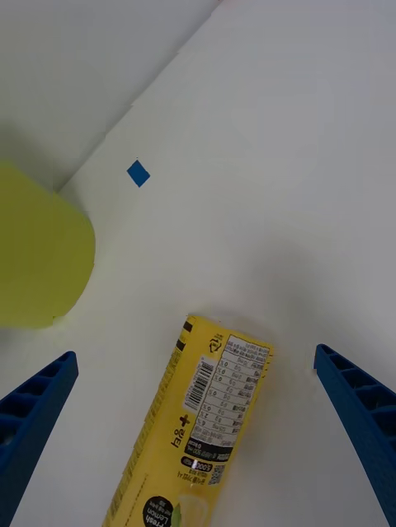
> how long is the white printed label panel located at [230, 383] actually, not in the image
Approximately 0.072 m
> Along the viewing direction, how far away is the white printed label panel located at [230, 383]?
Approximately 0.190 m
